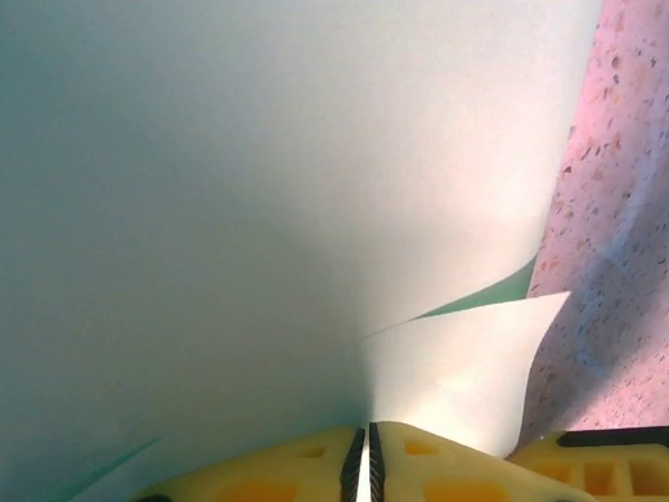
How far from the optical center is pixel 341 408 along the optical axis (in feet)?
0.314

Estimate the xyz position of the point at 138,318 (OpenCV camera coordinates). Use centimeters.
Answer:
(-2.4, 0.8, 6.3)

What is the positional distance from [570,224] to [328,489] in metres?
0.076

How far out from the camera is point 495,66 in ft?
0.235

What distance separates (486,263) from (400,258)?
2.2 cm

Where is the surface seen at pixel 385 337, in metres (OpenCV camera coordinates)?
(0.010, 0.016, 0.095)

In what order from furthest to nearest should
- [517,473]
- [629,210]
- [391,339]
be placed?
[629,210]
[391,339]
[517,473]

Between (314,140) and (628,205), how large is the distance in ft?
0.311

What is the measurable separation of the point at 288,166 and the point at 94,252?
0.96 inches

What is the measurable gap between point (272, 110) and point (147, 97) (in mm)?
13

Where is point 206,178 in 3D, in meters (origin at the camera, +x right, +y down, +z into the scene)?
(-0.015, -0.008, 0.059)

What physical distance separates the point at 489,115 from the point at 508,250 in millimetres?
32

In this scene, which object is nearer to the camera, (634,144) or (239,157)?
(239,157)

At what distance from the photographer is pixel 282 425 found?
8.7cm

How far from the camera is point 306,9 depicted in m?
0.052

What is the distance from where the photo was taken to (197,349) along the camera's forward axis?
0.070m

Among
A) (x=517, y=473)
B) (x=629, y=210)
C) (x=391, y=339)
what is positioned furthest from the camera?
(x=629, y=210)

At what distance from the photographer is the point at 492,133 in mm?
78

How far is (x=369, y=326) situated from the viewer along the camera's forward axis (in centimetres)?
9.0

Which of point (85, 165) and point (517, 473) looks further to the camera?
point (517, 473)

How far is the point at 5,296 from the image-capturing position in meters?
0.052

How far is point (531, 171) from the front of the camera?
89 millimetres

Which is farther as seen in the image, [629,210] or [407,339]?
[629,210]
